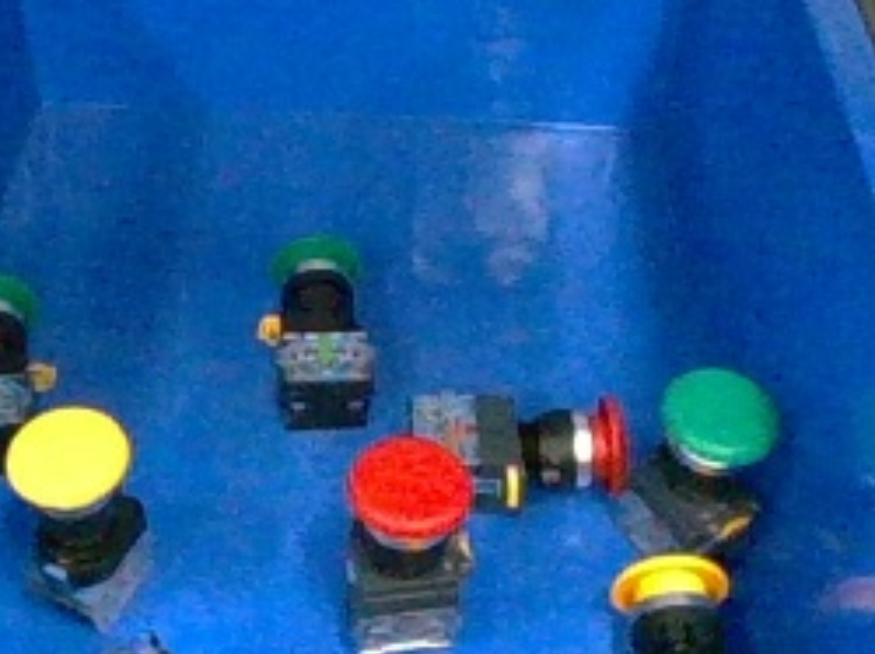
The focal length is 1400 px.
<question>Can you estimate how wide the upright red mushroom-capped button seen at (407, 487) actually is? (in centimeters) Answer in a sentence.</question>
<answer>Edge to edge, the upright red mushroom-capped button seen at (407, 487) spans 4.0 cm.</answer>
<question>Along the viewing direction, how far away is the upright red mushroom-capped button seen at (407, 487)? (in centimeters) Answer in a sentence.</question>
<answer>Looking through the camera, the upright red mushroom-capped button seen at (407, 487) is about 43.8 cm away.</answer>
